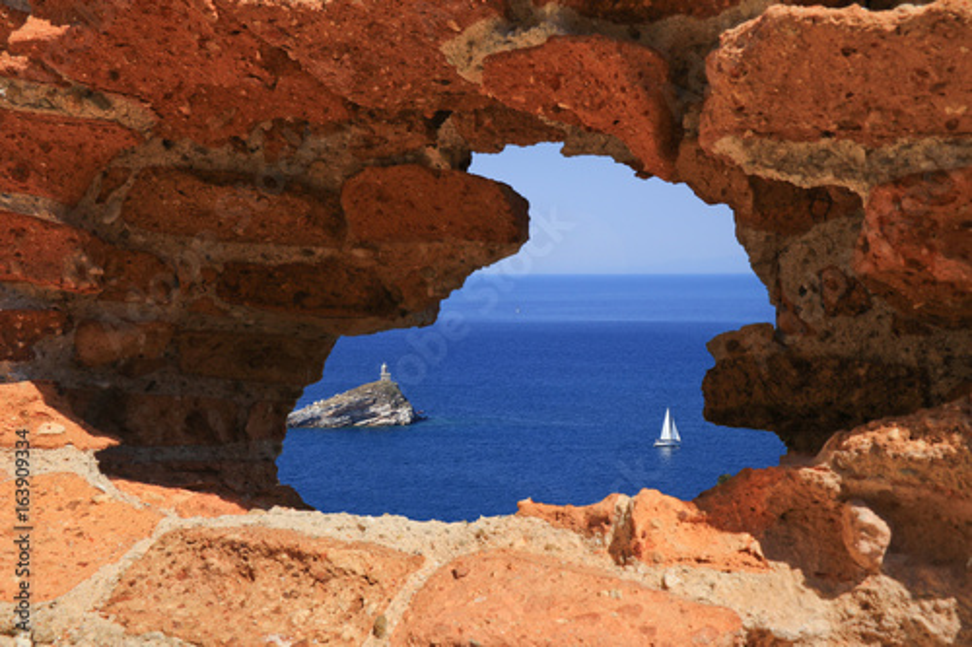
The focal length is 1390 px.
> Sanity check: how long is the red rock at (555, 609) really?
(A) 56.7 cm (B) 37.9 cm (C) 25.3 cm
C
